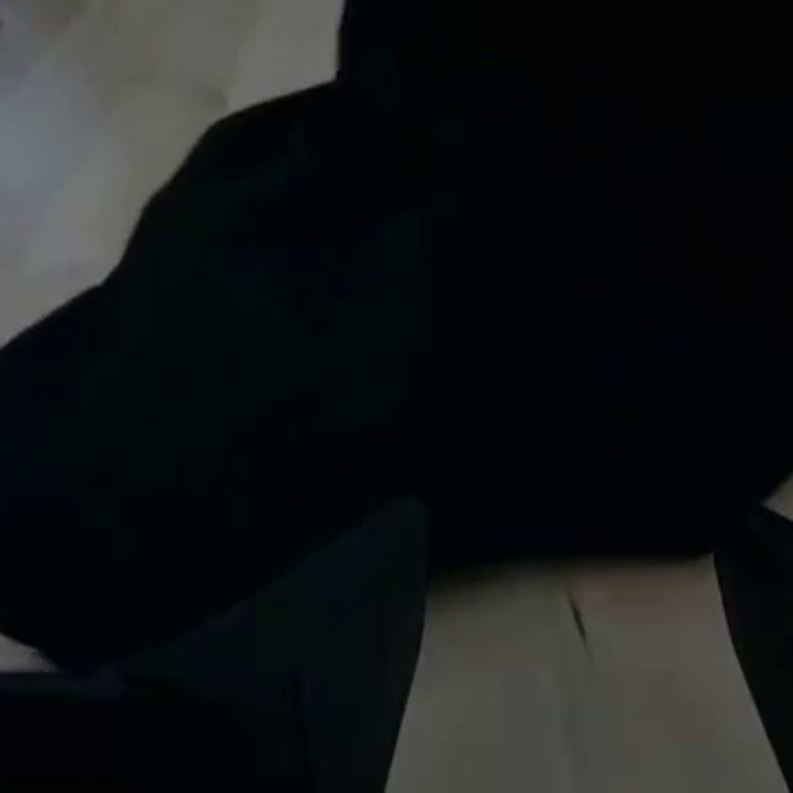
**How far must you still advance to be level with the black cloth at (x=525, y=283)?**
about 0.069 m

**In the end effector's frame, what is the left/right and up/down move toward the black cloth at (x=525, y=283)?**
0.006 m left, then 0.023 m up

